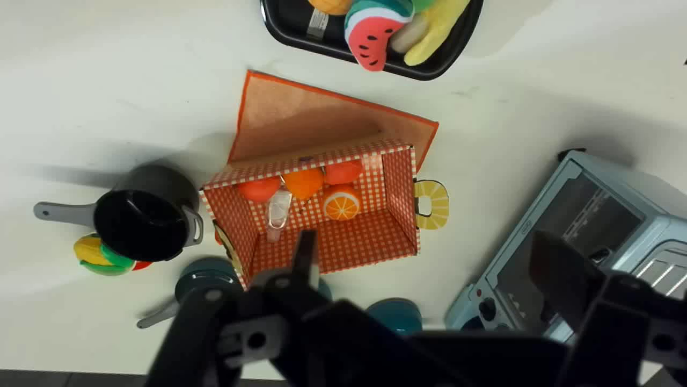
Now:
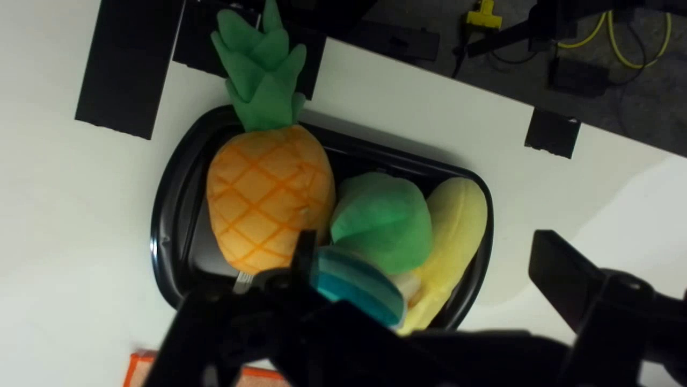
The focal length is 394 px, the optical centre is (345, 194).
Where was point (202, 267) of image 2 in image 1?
[286, 17]
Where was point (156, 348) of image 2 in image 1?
[260, 70]
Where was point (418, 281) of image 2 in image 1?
[425, 23]
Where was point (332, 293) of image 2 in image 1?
[375, 2]
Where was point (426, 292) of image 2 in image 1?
[430, 30]
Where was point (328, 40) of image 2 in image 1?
out of view
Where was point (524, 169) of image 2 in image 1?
out of view
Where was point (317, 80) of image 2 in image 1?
out of view
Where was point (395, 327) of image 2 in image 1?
[407, 19]
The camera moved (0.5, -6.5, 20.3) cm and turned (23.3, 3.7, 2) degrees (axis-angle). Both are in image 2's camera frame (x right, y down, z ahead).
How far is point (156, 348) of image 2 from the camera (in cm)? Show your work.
Same point in image 1: (260, 70)
Lens distortion: small
With the camera's turn undone = (260, 70) rotated by (-23.3, -3.7, -2) degrees = (235, 237)
Shift in y = 237 - 348 = -111 px
Pixels from centre = 237 - 194 = 43 px
Depth = (focal length * move down - pixels from centre * move ahead) / shift = (394 * (-6.5) - 43 * 20.3) / (-111) = (-2561 - 872.9) / (-111) = -3433.9 / (-111) = 30.9 cm
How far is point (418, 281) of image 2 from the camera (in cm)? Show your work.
Same point in image 1: (425, 23)
Lens distortion: small
With the camera's turn undone = (425, 23) rotated by (-23.3, -3.7, -2) degrees = (390, 192)
Shift in y = 192 - 281 = -89 px
Pixels from centre = 192 - 194 = -2 px
Depth = (focal length * move down - pixels from centre * move ahead) / shift = (394 * (-6.5) - (-2) * 20.3) / (-89) = (-2561 - (-40.6)) / (-89) = -2520.4 / (-89) = 28.3 cm
